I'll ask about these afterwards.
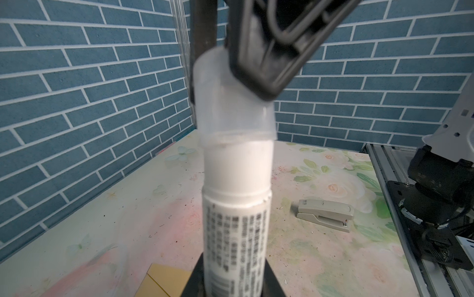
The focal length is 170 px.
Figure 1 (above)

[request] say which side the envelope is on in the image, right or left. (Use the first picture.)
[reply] Left.
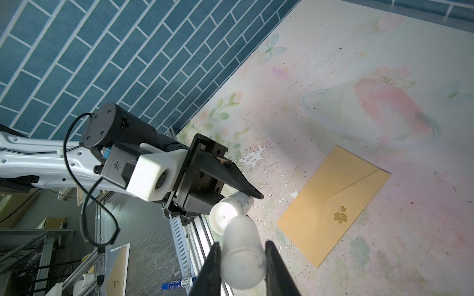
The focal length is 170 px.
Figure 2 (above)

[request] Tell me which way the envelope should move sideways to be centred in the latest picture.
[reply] Left.
